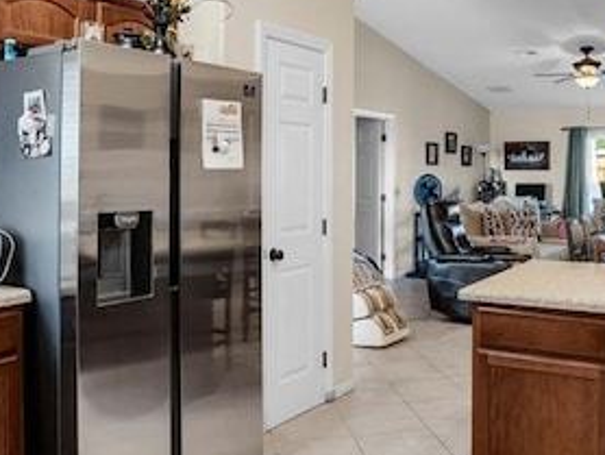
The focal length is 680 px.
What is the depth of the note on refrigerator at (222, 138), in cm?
273.4
